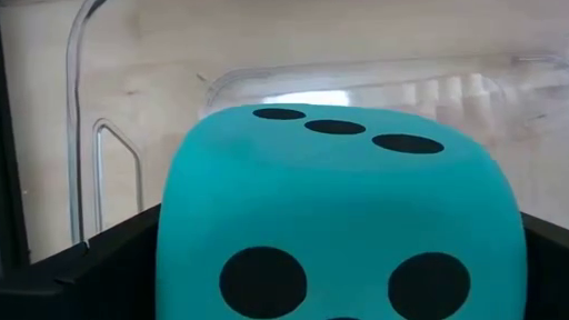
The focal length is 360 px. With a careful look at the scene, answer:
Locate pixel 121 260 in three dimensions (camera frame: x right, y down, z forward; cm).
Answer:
(-3.2, 2.0, 7.1)

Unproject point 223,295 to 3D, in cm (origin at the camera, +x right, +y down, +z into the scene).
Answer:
(-1.1, 2.4, 6.6)

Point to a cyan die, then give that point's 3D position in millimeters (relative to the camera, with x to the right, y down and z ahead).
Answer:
[340, 237], at (10, 14, 65)

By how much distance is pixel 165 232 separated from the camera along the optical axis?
0.236 ft

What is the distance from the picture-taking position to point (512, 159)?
0.681 ft

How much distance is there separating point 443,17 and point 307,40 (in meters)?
0.082

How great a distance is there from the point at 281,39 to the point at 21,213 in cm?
18.8

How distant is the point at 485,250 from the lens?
67 mm

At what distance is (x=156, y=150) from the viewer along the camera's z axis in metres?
0.217

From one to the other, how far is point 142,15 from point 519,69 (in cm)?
22.6

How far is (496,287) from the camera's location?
0.221ft

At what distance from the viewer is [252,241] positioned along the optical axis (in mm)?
64

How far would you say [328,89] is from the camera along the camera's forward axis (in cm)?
21.2

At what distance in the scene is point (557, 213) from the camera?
0.207 m

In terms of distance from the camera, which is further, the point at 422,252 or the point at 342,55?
the point at 342,55

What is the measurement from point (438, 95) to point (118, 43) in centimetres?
19.3

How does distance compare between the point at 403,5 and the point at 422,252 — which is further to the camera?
the point at 403,5

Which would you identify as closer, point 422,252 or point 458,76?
point 422,252
